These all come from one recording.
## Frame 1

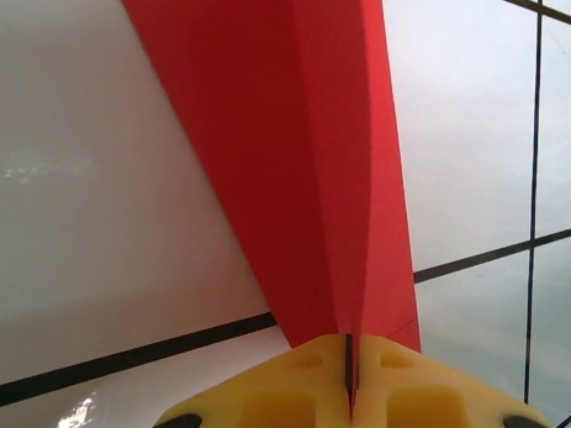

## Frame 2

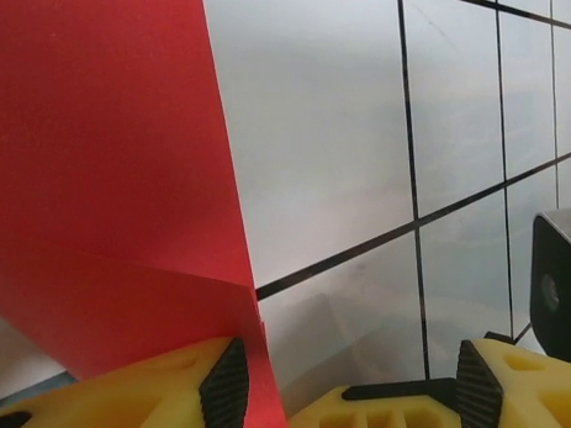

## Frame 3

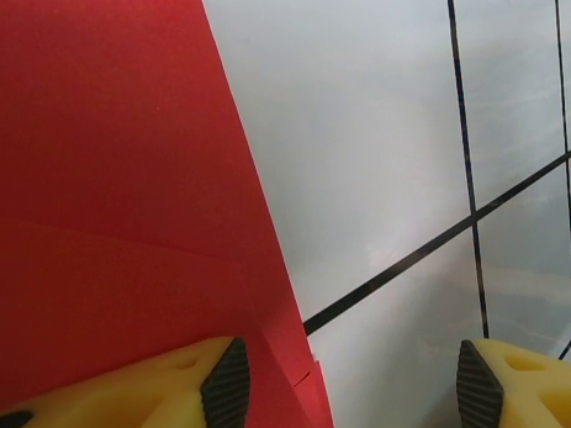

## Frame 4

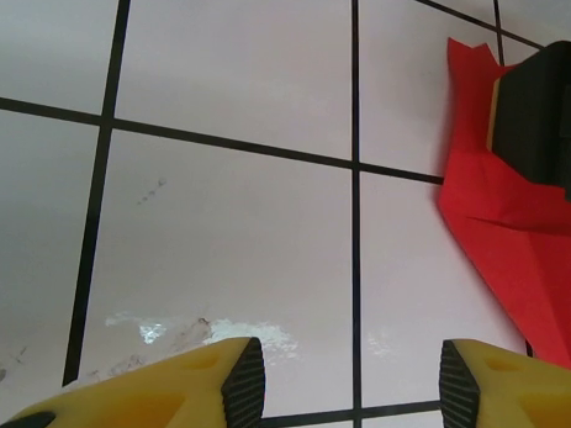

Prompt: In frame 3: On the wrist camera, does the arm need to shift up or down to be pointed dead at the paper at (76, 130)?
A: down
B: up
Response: B

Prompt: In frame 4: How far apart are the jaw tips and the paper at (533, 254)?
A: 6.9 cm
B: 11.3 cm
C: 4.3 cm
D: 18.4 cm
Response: D

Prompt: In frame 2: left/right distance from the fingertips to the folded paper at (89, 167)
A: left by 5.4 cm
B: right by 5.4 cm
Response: A

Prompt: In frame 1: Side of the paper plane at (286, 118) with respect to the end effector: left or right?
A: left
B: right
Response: A

